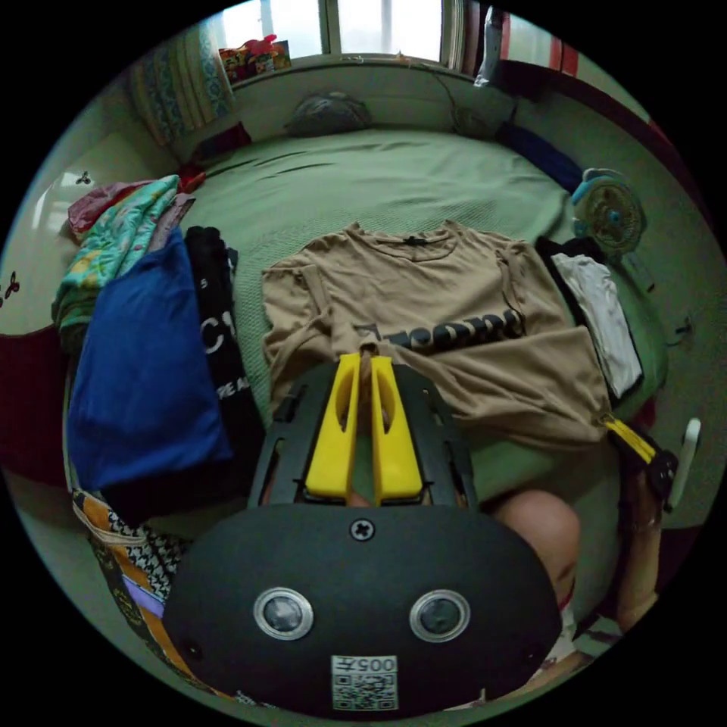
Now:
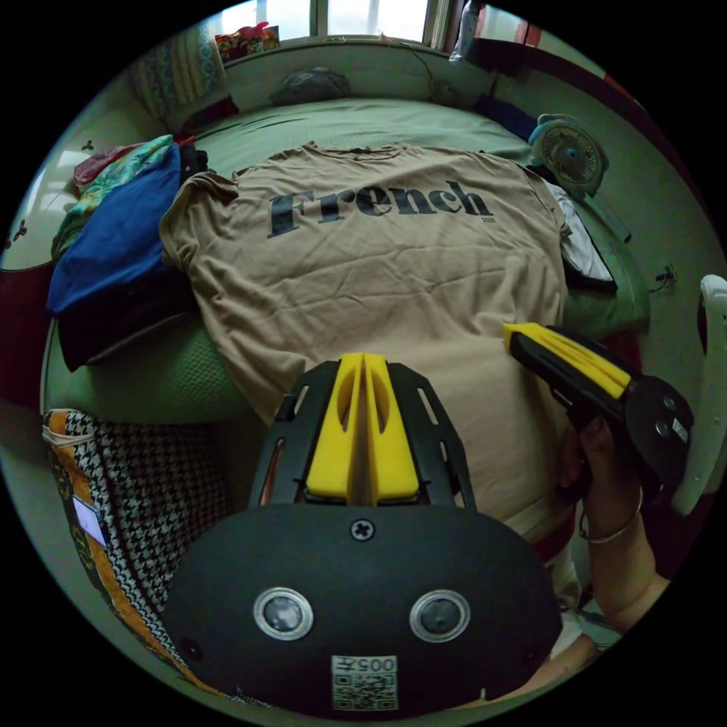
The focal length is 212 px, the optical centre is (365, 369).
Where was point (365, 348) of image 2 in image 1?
hidden
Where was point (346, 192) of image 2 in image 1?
[415, 333]
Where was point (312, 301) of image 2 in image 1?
hidden
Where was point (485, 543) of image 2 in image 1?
on the gripper
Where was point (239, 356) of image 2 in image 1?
hidden
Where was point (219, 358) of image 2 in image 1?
hidden
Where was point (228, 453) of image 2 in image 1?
hidden
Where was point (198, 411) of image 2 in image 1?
hidden
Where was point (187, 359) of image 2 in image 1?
hidden
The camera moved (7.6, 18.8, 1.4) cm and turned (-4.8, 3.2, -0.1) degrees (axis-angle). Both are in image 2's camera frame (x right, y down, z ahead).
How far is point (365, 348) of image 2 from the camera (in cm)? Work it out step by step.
In image 1: hidden, so can't triangulate
Depth by eye ≈ 21.1 cm
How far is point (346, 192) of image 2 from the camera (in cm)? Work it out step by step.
In image 1: (415, 333)
Lens distortion: too large to triangulate
Depth by eye ≈ 24.4 cm
